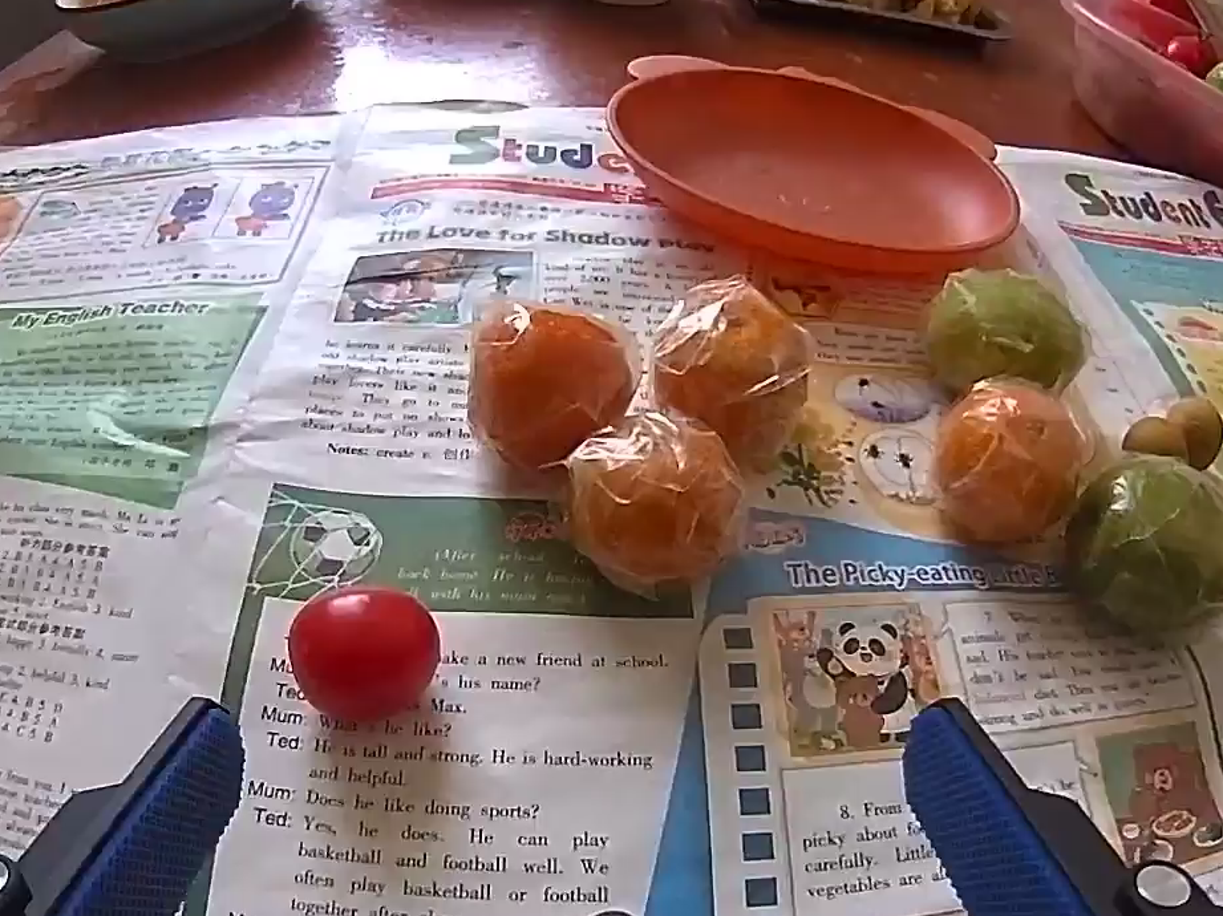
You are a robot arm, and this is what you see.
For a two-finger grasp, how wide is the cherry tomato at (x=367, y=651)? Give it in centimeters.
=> The cherry tomato at (x=367, y=651): about 2.9 cm.
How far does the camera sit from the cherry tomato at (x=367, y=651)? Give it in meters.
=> The camera is 0.149 m from the cherry tomato at (x=367, y=651).
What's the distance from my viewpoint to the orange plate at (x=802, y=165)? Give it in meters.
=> Roughly 0.307 m.
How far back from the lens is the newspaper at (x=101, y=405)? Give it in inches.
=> Roughly 8.6 in from the viewpoint.
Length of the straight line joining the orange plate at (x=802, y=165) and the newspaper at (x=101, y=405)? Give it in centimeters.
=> The distance is about 27.4 cm.
